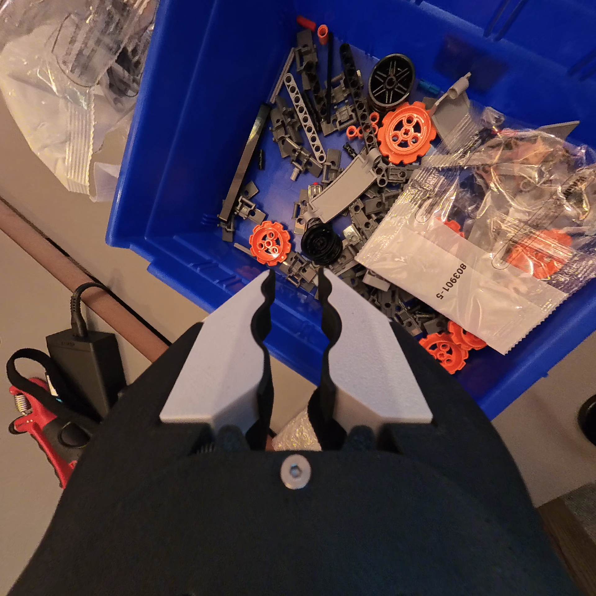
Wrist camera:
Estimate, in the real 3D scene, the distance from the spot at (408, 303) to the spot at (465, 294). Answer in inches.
1.8 in

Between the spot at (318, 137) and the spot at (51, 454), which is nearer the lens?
the spot at (318, 137)

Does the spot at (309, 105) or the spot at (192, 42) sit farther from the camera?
the spot at (309, 105)

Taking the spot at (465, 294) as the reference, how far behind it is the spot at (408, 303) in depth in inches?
1.5 in

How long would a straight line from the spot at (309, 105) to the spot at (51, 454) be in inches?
20.2 in

